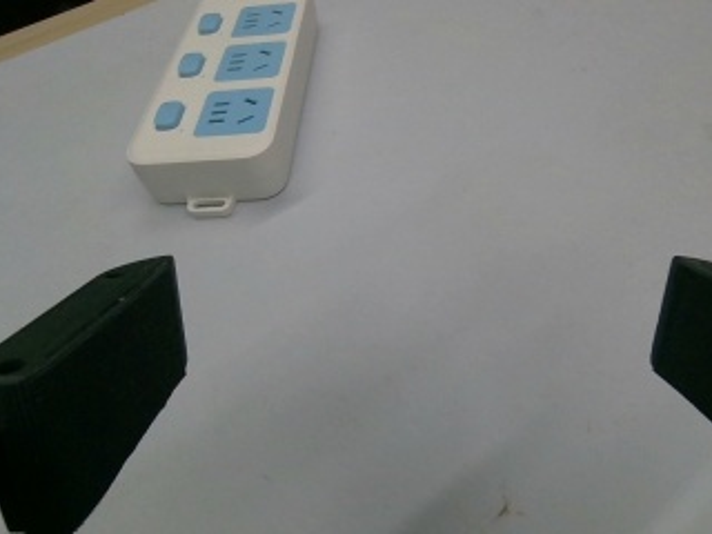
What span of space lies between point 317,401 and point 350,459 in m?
0.024

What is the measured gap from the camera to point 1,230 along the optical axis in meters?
0.252

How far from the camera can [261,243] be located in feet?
0.727

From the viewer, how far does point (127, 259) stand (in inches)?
8.96

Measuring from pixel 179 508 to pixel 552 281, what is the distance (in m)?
0.158

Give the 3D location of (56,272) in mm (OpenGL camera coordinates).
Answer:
(-138, -3, -230)

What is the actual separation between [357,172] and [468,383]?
0.390 feet

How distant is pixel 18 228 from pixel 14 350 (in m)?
0.227

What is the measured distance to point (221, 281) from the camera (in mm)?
212

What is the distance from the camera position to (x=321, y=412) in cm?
17.3

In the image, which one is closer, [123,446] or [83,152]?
[123,446]

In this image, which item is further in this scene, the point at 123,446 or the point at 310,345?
the point at 310,345

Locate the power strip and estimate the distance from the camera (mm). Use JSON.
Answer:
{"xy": [221, 94], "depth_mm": 242}

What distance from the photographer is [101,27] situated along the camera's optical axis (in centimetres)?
36.7

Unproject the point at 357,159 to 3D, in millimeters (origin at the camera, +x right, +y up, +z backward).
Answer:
(1, 55, -245)

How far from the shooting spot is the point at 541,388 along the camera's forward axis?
165 millimetres

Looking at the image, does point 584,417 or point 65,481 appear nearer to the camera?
point 65,481

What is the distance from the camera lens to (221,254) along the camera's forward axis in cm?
22.1
